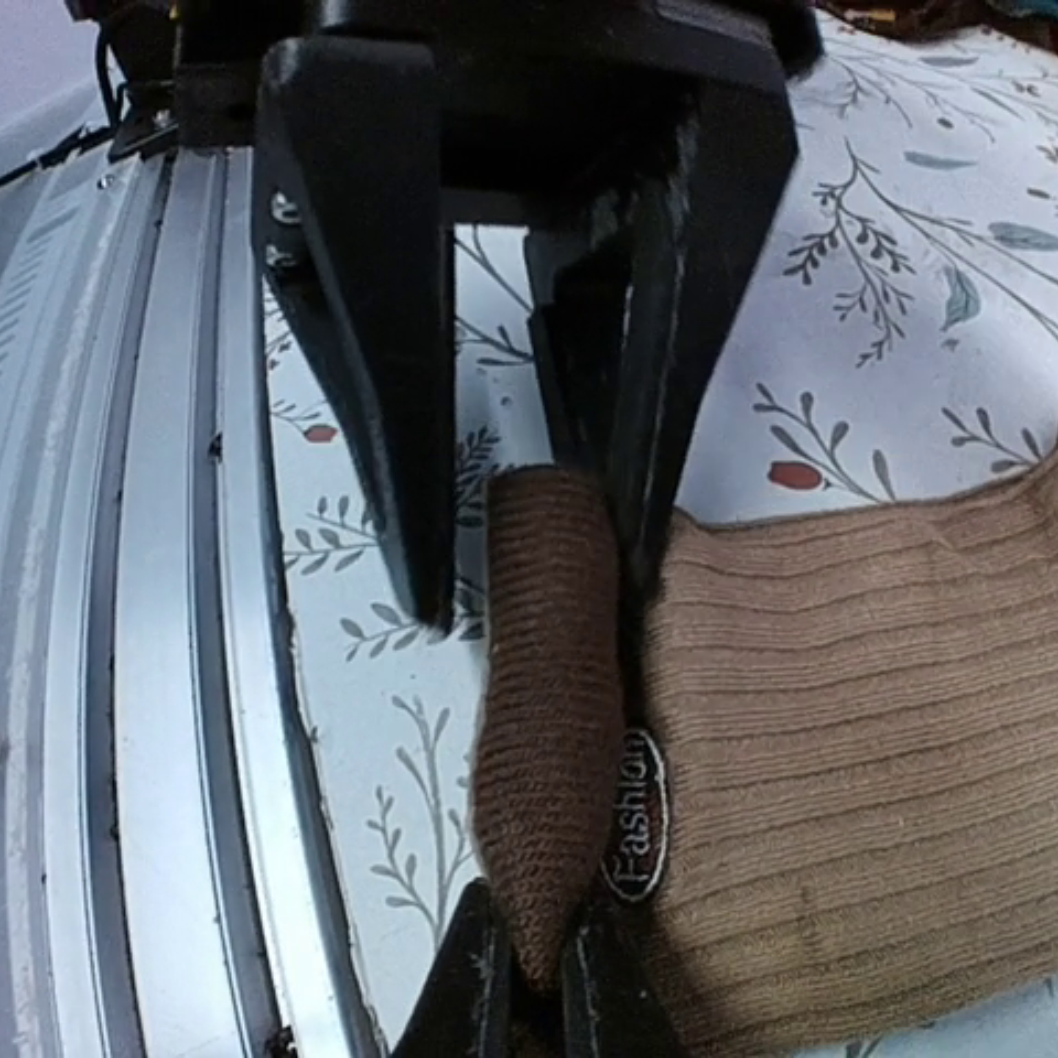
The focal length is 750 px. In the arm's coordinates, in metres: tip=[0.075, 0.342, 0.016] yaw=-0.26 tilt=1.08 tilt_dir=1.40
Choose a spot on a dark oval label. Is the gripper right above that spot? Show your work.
Dark oval label: pixel (635, 860)
Spot straight below the gripper: (538, 909)
Offset right in the image ~ 0.013 m
Offset up in the image ~ 0.006 m
Image right, in the arm's axes = (cos(yaw), sin(yaw)) = (cos(-0.26), sin(-0.26)) = (0.966, -0.257)
Image up, in the arm's axes = (-sin(yaw), cos(yaw)) = (0.257, 0.966)
Move = offset right * image right + offset up * image up = 0.013 * (0.966, -0.257) + 0.006 * (0.257, 0.966) = (0.014, 0.002) m
Goal = tip + move = (0.075, 0.342) + (0.014, 0.002) = (0.089, 0.344) m
Distance to move = sqrt(0.014**2 + 0.002**2) = 0.014 m
Lined up (within 0.02 m)? 0.014 < 0.02, so yes
